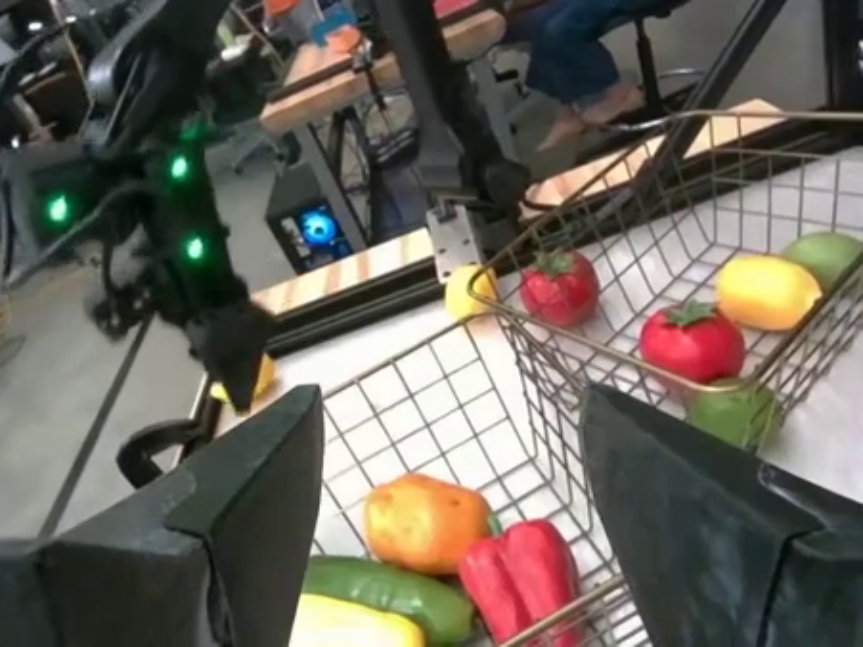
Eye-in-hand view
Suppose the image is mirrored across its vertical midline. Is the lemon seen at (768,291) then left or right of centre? Left.
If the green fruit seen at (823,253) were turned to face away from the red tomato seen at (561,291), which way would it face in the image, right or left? Right.
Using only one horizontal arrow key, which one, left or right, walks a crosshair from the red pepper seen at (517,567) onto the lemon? Right.
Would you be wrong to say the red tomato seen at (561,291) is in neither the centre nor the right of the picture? Yes.
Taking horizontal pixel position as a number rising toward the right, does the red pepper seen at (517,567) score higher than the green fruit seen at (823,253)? No.
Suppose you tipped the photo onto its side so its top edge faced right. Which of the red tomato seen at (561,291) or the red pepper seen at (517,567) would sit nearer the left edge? The red pepper.
